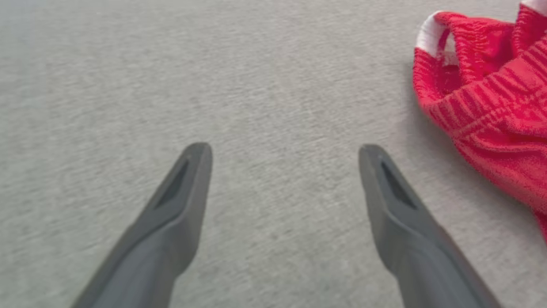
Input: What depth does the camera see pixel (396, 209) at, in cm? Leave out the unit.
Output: 8.1
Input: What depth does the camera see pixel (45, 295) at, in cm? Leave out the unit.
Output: 11.4
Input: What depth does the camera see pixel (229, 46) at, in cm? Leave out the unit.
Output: 20.8
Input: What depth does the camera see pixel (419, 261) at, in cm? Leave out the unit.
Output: 7.1
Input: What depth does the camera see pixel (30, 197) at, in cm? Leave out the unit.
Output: 13.5
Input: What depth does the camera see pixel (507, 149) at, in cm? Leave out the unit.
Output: 13.4
